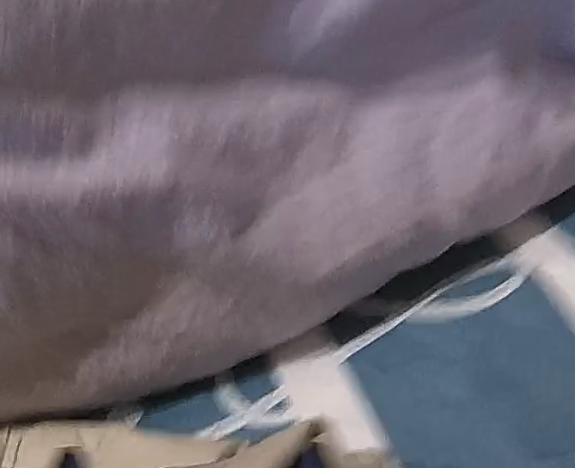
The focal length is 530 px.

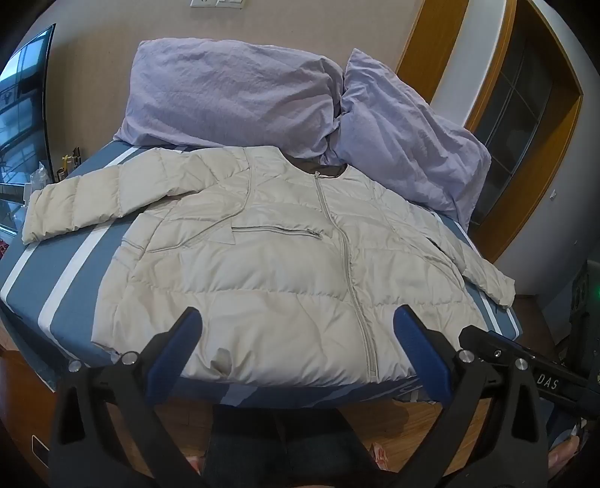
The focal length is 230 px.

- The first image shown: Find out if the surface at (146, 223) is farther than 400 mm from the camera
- No.
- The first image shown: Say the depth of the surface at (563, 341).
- 203 mm.
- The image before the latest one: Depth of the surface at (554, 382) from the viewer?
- 190 mm.
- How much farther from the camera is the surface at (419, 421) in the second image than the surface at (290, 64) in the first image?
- 501 mm.
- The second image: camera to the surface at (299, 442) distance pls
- 333 mm.
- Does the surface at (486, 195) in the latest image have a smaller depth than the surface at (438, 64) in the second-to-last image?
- No.
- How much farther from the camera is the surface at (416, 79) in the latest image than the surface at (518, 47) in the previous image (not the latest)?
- 323 mm.
